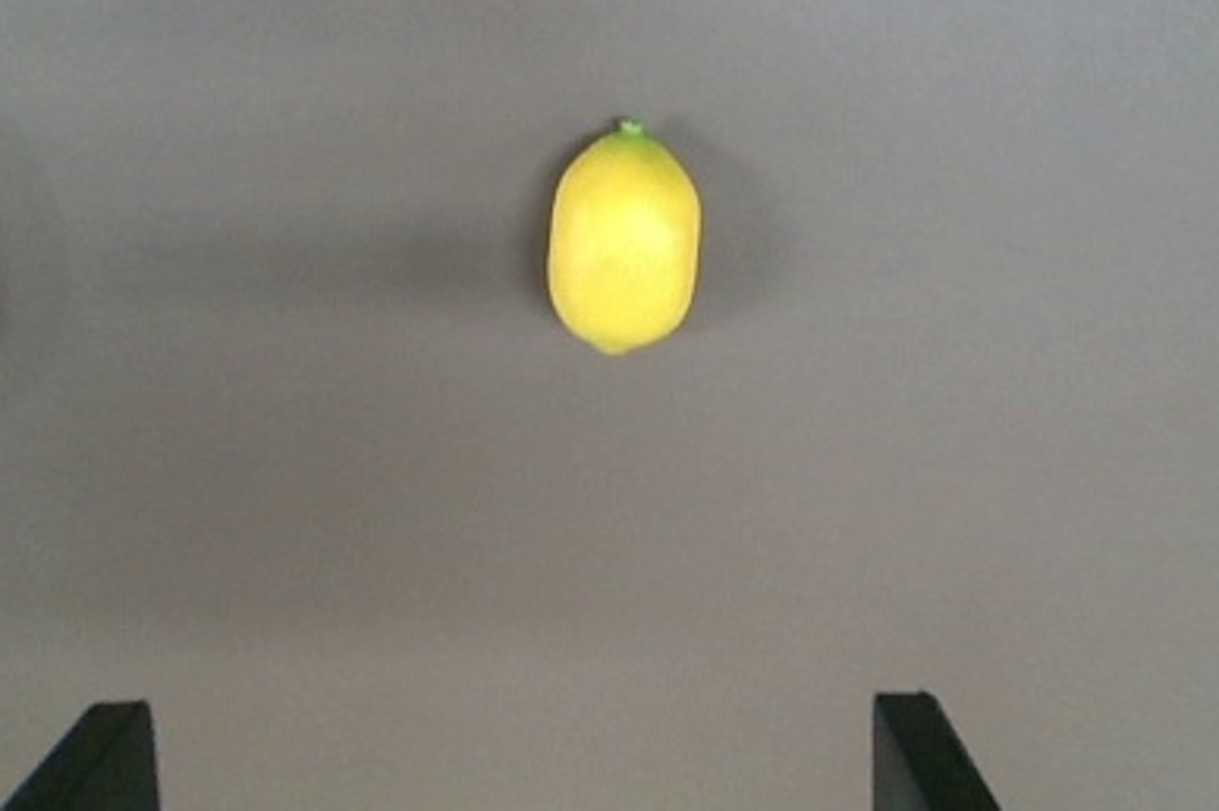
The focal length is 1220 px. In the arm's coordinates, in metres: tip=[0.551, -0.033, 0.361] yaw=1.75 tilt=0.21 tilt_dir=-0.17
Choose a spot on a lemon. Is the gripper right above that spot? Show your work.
Lemon: pixel (629, 209)
Spot straight below the gripper: (621, 165)
Offset right in the image ≈ 0.004 m
Offset up in the image ≈ -0.014 m
Image right, in the arm's axes = (cos(yaw), sin(yaw)) = (cos(1.75), sin(1.75)) = (-0.178, 0.984)
Image up, in the arm's axes = (-sin(yaw), cos(yaw)) = (-0.984, -0.178)
Move = offset right × image right + offset up × image up = 0.004 × (-0.178, 0.984) + (-0.014) × (-0.984, -0.178) = (0.013, 0.006) m
Target = tip + move = (0.551, -0.033) + (0.013, 0.006) = (0.564, -0.027) m
Length of the move = √(0.013² + 0.006²) = 0.014 m
Lined up (within 0.02 m)? 0.014 < 0.02, so yes
